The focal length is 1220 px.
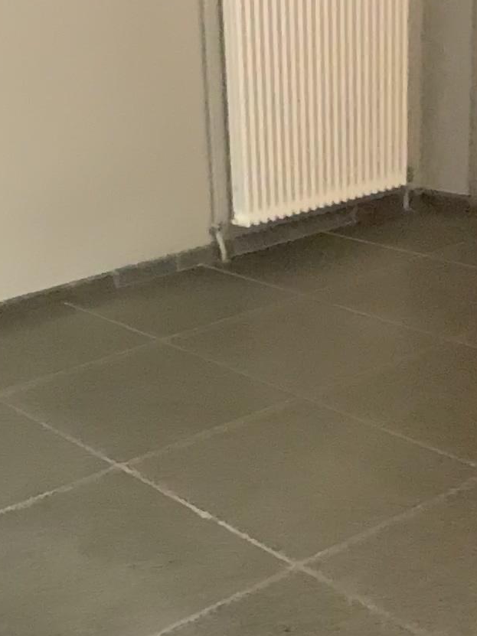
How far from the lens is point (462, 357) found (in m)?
3.93

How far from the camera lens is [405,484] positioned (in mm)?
3122

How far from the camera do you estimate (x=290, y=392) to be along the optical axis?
3727 millimetres

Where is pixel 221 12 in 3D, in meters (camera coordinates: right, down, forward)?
(-0.07, -1.20, 4.85)

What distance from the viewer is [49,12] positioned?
4443 millimetres

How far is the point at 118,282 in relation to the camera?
485 centimetres

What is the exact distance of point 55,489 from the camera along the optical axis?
3.18 meters

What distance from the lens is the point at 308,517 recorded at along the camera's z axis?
2.97m

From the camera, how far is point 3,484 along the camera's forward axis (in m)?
3.23

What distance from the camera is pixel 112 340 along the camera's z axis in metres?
4.26
